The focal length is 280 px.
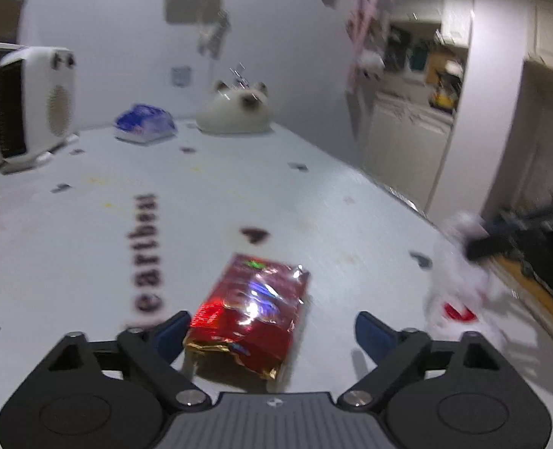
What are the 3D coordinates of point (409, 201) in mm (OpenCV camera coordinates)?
(1058, -201, 2085)

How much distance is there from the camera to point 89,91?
56.8 cm

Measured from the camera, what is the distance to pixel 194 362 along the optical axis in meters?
0.139

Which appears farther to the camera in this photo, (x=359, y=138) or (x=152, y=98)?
(x=359, y=138)

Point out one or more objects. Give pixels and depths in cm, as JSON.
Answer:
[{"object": "red wrapper", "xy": [250, 310], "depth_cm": 13.5}]

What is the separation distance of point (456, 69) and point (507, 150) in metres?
0.695

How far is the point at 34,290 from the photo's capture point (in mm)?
155

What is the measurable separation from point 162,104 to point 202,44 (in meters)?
0.198

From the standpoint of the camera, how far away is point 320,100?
0.842 metres

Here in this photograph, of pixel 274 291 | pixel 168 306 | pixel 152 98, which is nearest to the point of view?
pixel 274 291

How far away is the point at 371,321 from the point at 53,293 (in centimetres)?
21.6

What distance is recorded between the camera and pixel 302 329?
17.3cm

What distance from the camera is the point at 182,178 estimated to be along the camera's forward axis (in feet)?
1.188

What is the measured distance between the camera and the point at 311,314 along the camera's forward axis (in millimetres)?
185

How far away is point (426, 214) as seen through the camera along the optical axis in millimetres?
1930

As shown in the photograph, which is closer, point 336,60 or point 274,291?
point 274,291

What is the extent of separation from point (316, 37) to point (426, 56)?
2189 mm

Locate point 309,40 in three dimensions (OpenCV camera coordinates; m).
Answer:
(0.101, -0.560, 0.722)
